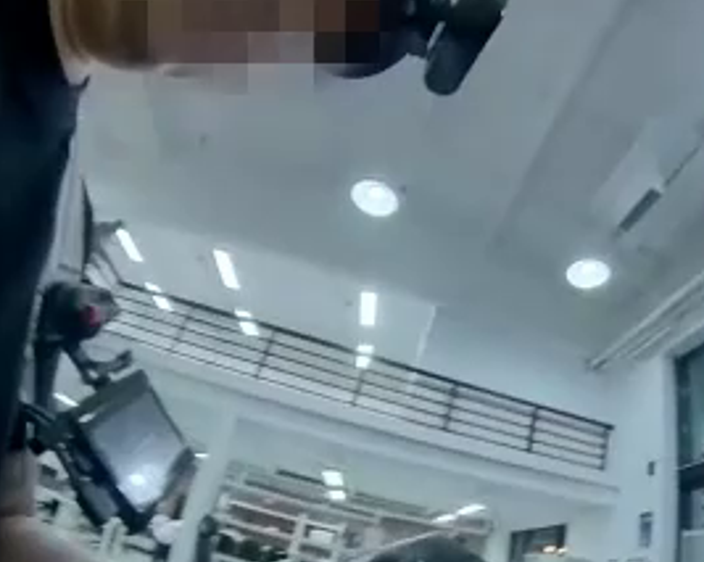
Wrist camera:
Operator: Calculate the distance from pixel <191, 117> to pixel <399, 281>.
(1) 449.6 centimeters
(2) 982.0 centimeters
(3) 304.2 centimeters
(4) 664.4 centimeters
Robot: (3) 304.2 centimeters
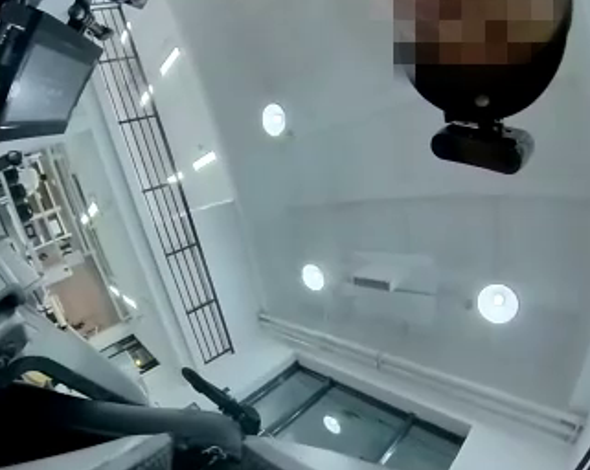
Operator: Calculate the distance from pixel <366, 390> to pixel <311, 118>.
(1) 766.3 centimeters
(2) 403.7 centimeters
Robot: (2) 403.7 centimeters
